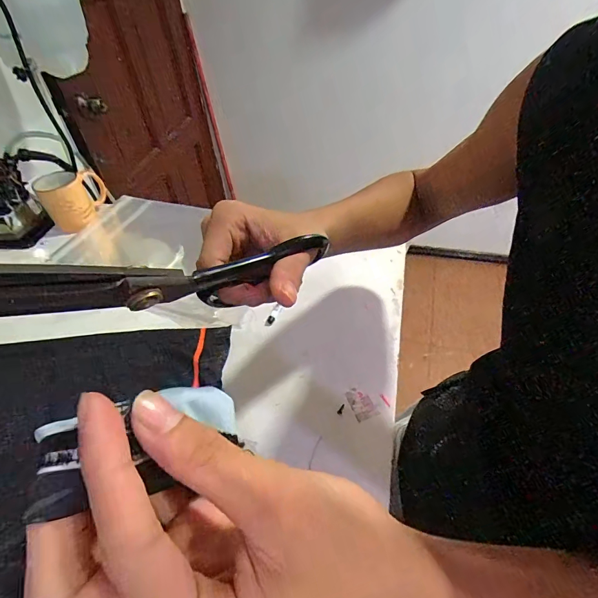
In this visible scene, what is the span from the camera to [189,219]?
2.663 ft

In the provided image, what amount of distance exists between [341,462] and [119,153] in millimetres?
1309

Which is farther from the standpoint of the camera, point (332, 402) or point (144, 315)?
point (144, 315)

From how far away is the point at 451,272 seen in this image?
1749 mm

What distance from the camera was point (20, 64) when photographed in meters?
0.712

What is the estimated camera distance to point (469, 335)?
164.5 cm

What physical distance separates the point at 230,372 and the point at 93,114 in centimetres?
101.2

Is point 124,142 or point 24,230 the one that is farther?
point 124,142

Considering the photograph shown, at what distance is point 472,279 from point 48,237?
1.608 meters

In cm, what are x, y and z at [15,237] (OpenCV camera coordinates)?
(-55.7, -12.0, 75.3)

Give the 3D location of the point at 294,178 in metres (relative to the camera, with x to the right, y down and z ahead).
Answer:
(-0.013, -0.372, 1.184)

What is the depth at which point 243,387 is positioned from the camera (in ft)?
1.566

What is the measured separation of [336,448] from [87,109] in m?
1.151

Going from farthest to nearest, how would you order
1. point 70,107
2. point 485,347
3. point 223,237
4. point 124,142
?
point 485,347 > point 124,142 > point 70,107 > point 223,237

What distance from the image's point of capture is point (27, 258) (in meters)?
0.742

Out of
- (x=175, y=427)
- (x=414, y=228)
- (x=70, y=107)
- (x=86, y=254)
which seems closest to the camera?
(x=175, y=427)

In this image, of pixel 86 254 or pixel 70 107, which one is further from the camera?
pixel 70 107

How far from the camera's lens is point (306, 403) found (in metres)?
0.457

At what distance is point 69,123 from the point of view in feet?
3.631

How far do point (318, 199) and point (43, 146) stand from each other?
0.780 metres

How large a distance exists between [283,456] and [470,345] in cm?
142.2

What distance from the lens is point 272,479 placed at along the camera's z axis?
12.4 centimetres

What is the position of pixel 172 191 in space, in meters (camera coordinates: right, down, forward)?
(-0.553, -0.471, 1.678)
